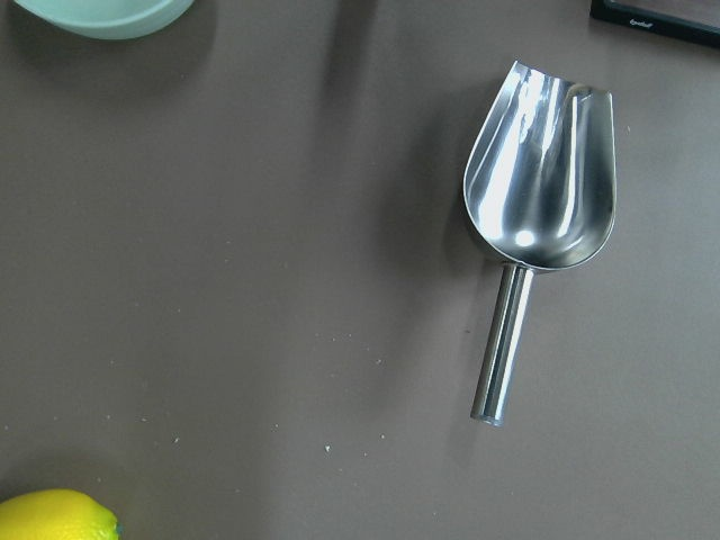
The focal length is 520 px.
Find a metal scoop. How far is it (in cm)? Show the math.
Pixel: (540, 191)
Edges: (478, 244), (605, 244)
Span in pixels = 605 − 478 = 127 px
True span ≈ 7.8 cm
Distance = focal length × true span ÷ span in pixels = 520 × 7.8 ÷ 127 = 31.9 cm
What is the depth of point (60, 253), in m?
0.335
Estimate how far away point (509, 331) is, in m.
0.303
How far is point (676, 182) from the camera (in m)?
0.366
